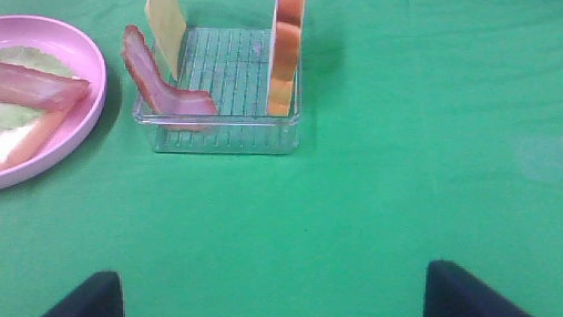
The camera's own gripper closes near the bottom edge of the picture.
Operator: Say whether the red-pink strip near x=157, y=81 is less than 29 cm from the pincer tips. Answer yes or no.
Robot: No
